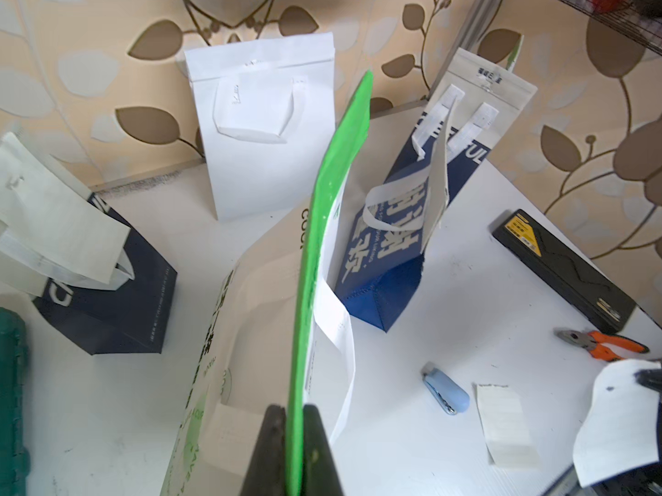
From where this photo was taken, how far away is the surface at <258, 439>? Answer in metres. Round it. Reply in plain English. The surface at <258, 439> sits 0.08 m from the camera.
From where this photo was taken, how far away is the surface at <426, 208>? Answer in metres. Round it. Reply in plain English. The surface at <426, 208> sits 0.37 m from the camera.
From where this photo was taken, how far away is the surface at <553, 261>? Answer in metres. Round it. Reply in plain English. The surface at <553, 261> sits 0.64 m from the camera.
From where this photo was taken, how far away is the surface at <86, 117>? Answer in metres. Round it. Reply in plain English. The surface at <86, 117> sits 0.45 m from the camera.
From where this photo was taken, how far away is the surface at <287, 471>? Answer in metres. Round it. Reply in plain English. The surface at <287, 471> sits 0.07 m from the camera.
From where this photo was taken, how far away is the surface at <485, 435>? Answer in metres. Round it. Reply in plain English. The surface at <485, 435> sits 0.47 m from the camera.
